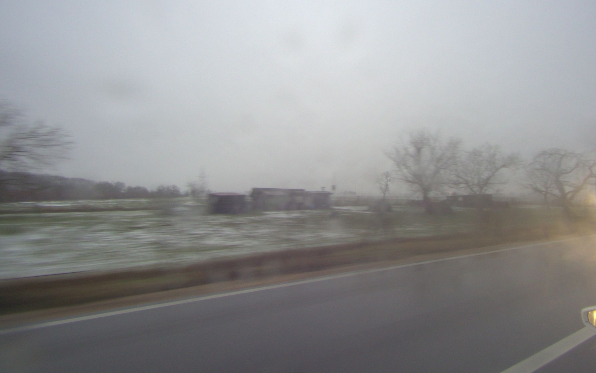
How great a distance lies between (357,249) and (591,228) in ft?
38.5

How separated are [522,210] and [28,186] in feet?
133

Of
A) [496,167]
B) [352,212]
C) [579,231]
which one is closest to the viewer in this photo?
[579,231]

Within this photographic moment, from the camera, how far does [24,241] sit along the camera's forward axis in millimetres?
14607

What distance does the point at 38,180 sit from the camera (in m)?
29.7

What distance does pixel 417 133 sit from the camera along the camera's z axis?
120 feet

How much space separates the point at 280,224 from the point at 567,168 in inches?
1392

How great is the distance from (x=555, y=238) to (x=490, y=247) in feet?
13.5

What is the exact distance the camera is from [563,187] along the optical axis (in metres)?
34.9

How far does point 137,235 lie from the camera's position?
1731 centimetres

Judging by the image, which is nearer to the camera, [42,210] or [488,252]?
[488,252]

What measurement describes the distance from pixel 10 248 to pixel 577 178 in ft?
160

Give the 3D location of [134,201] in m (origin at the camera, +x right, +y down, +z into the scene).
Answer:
(-22.16, 1.66, 40.85)

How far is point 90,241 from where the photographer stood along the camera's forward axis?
14828 millimetres

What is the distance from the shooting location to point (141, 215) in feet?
94.5

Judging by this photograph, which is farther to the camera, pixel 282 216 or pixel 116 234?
pixel 282 216

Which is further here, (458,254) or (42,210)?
(42,210)

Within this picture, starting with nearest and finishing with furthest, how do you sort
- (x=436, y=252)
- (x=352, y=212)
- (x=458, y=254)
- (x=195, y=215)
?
(x=458, y=254), (x=436, y=252), (x=195, y=215), (x=352, y=212)

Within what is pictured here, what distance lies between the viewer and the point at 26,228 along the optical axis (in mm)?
19395

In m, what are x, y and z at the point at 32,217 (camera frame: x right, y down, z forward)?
(-23.34, 2.40, 26.65)

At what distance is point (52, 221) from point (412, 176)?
35396 millimetres

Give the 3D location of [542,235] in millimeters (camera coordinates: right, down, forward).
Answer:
(9702, 1794, 12225)

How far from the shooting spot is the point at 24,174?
27.2 m
